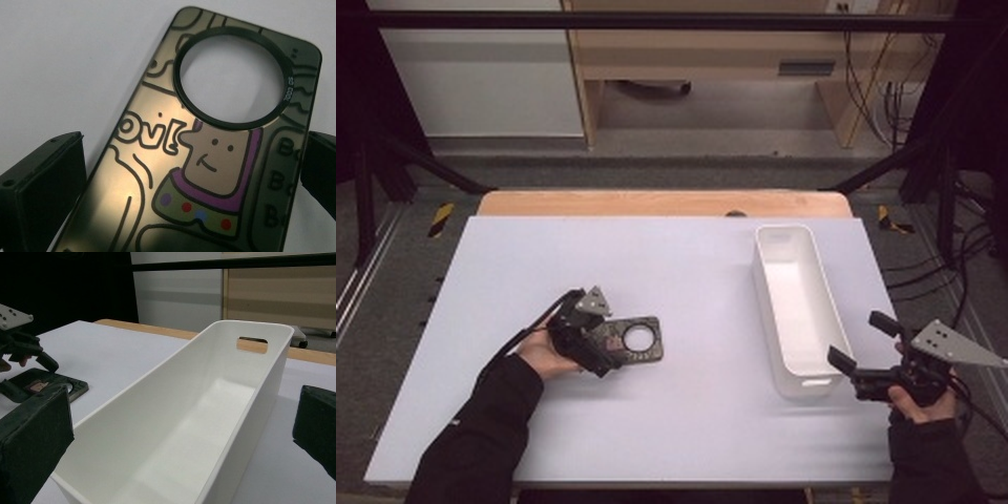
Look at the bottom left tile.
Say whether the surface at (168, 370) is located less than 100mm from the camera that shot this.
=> no
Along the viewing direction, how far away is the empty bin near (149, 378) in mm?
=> 210mm
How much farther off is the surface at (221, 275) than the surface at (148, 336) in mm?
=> 882mm
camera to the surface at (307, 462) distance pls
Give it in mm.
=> 221mm
